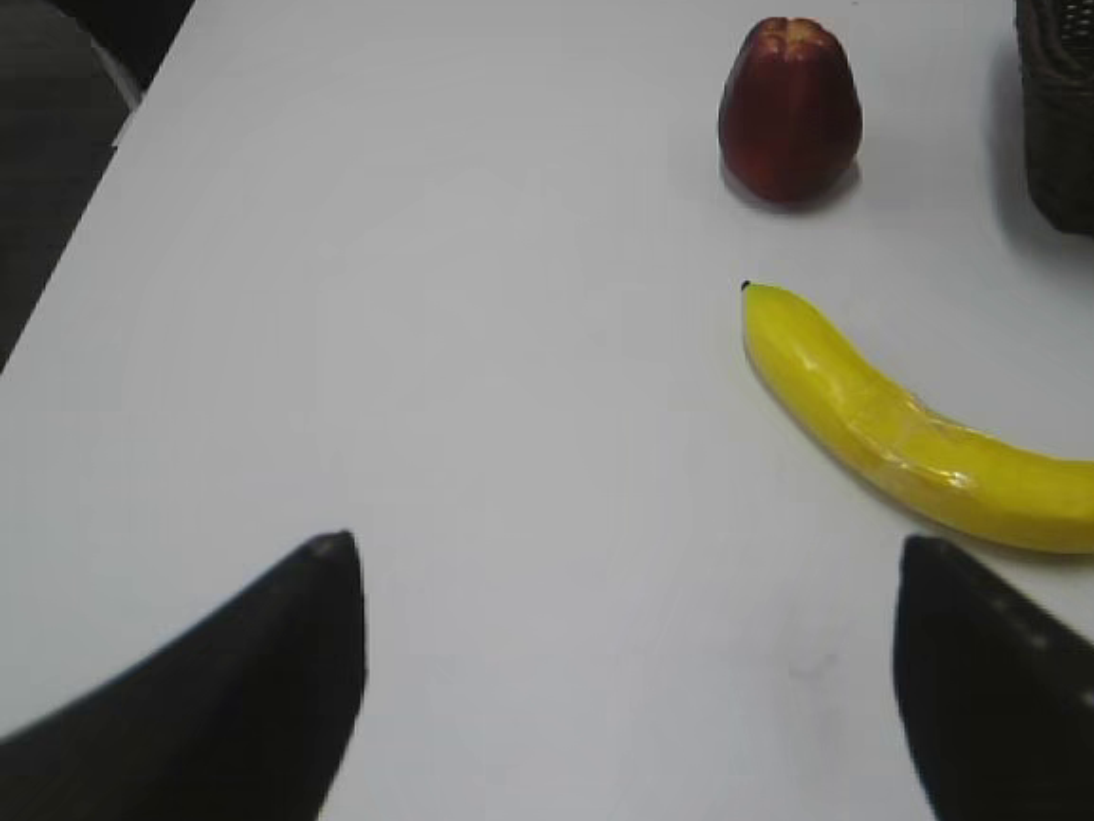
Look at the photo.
Query: Scrolling through this picture from its lower end, which of the apple seen at [787, 109] or the banana seen at [937, 448] do you come across first?
Result: the banana
Query: If the camera panned left, would the banana seen at [937, 448]'s distance from the centre of the view grow?
Result: yes
